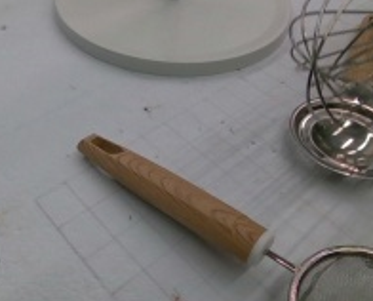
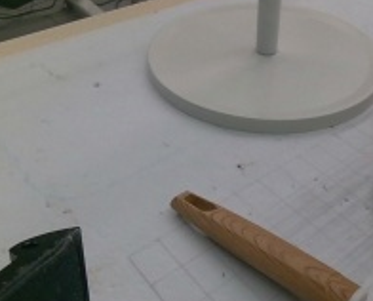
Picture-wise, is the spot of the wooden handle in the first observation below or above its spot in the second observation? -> Above.
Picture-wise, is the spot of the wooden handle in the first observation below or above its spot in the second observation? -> Above.
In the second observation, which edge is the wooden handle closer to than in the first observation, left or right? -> Right.
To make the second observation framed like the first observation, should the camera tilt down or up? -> Down.
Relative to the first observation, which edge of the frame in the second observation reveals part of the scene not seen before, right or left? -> Left.
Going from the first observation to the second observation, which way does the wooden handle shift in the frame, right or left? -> Right.
